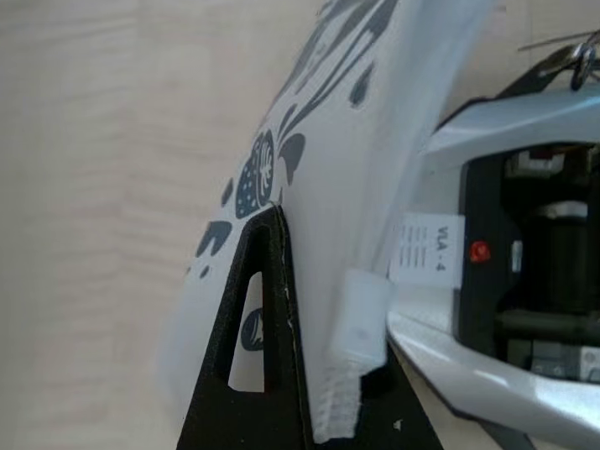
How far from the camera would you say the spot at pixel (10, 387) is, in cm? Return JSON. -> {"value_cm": 28.2}
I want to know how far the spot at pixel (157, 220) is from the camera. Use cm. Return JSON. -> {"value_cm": 29.4}
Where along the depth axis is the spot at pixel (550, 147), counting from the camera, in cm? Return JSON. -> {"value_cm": 85.5}
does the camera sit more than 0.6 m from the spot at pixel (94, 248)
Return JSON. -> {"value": false}
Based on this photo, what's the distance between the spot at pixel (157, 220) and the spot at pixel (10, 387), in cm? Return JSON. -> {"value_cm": 12.4}
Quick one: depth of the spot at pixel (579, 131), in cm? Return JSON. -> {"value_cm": 81.4}
